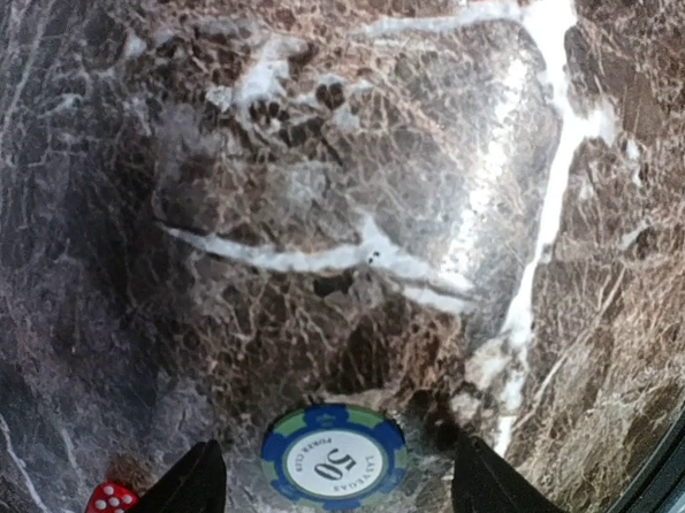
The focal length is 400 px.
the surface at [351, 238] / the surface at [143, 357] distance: 6 centimetres
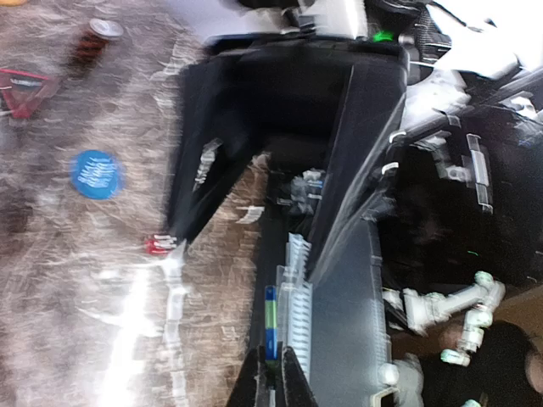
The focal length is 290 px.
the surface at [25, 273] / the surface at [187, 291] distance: 16 centimetres
